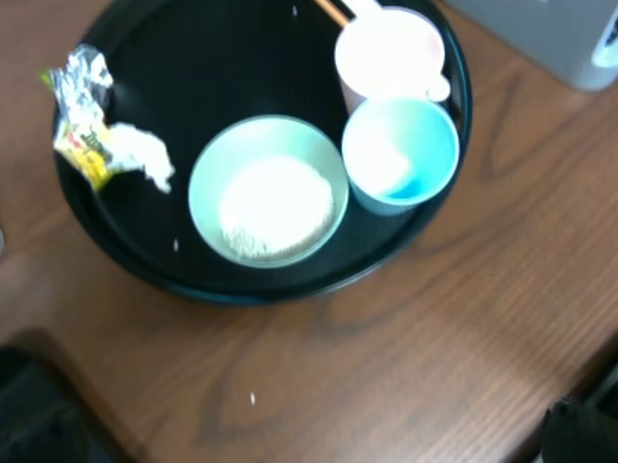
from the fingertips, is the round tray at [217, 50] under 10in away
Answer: no
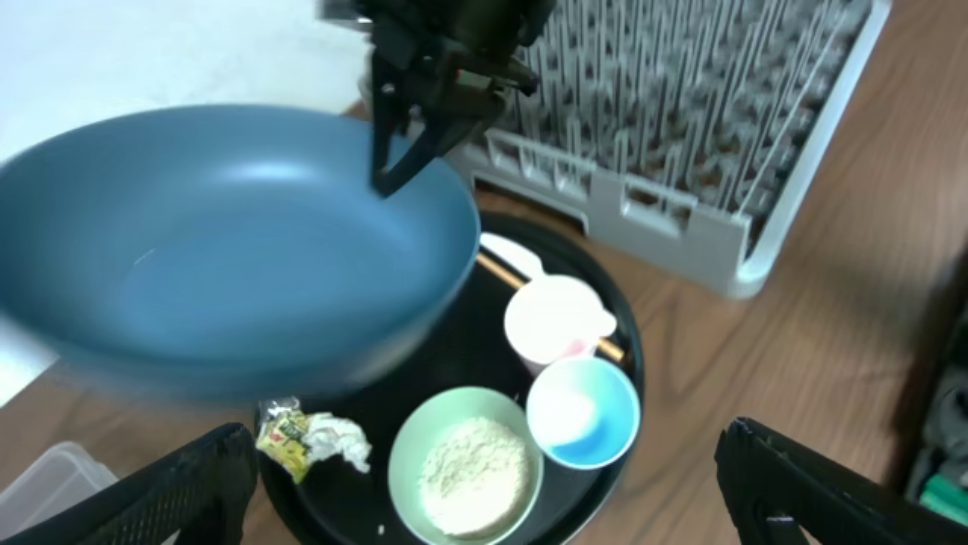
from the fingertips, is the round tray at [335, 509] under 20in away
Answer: yes
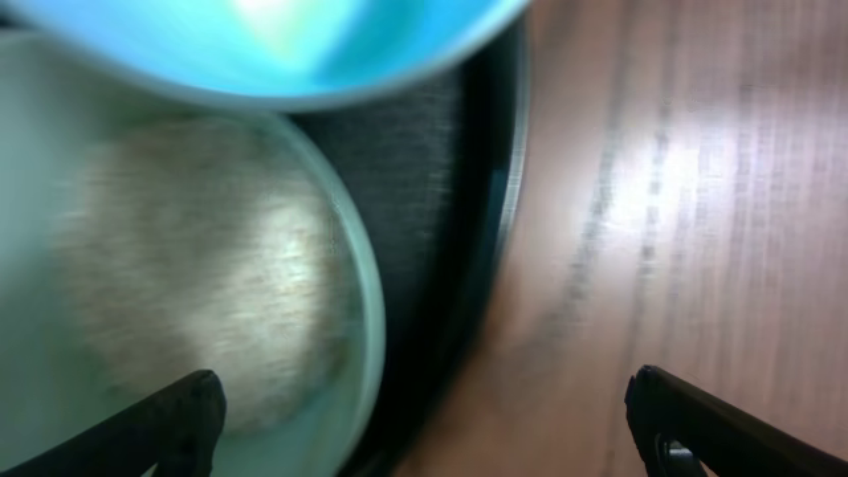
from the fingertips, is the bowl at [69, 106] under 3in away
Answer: no
